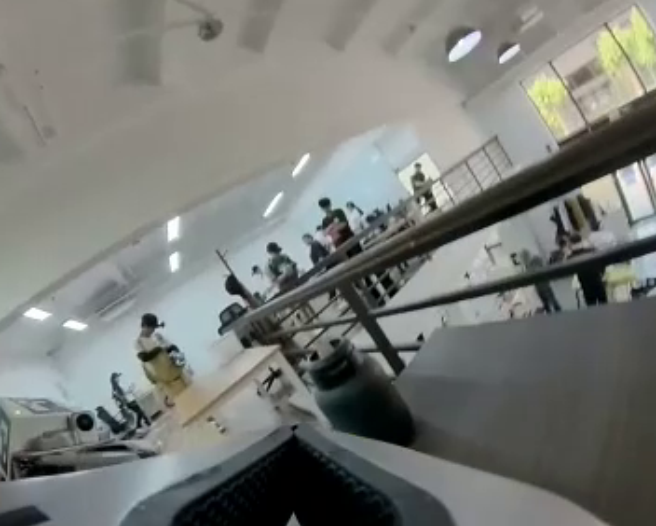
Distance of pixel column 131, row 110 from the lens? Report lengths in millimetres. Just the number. 1877
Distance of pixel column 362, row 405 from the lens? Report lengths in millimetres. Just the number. 391
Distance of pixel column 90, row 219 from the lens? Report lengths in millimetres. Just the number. 1785
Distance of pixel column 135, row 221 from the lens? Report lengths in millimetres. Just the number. 1952
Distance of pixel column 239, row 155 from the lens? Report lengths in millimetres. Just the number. 2330
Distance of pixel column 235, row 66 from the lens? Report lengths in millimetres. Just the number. 2238
